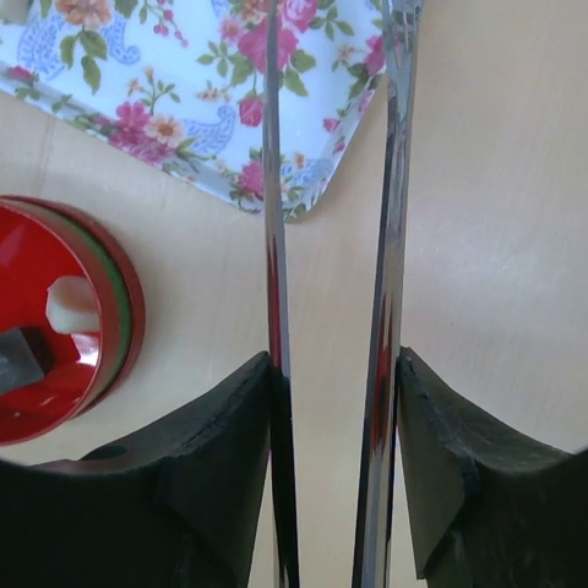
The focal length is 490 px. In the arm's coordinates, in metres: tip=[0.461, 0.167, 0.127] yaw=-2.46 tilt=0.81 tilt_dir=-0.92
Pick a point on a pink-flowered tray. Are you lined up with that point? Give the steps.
Pink-flowered tray: at (156, 76)
Going straight down, the gripper lands at: (336, 324)
Offset right in the picture ≈ -0.081 m
Offset up in the picture ≈ 0.118 m
Picture right, in the arm's axes = (cos(yaw), sin(yaw)) = (cos(-2.46), sin(-2.46)) = (-0.777, -0.630)
Picture up, in the arm's axes = (-sin(yaw), cos(yaw)) = (0.630, -0.777)
Move = offset right × picture right + offset up × picture up = -0.081 × (-0.777, -0.630) + 0.118 × (0.630, -0.777) = (0.137, -0.041) m
Goal = tip + move = (0.461, 0.167) + (0.137, -0.041) = (0.598, 0.126) m
Distance to move = √(0.137² + (-0.041)²) = 0.143 m
Lined up (within 0.02 m)? 0.143 ≥ 0.02, so no
